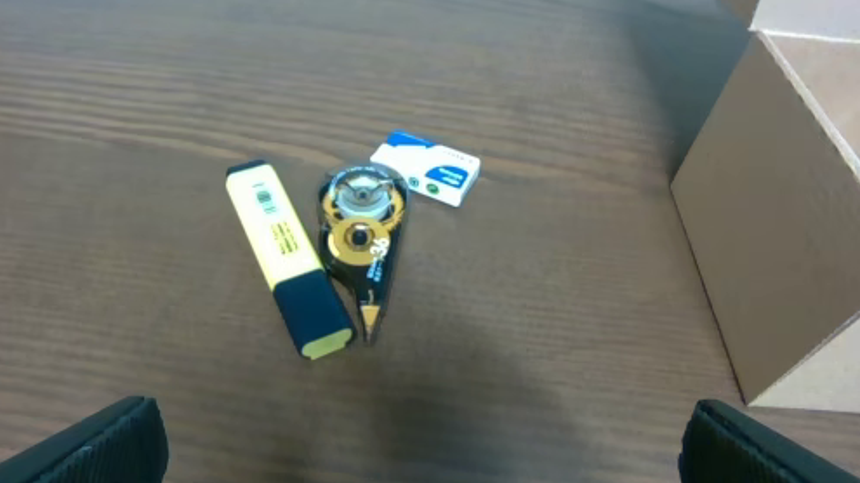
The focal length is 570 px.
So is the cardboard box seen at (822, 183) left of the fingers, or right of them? right
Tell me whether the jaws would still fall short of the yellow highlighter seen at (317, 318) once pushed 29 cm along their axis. No.
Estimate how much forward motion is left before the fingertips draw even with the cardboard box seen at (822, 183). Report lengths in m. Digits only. 0.116
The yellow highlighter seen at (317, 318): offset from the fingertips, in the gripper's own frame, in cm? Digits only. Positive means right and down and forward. (-4.2, 6.4, 12.4)
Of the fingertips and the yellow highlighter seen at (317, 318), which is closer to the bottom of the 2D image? The fingertips.
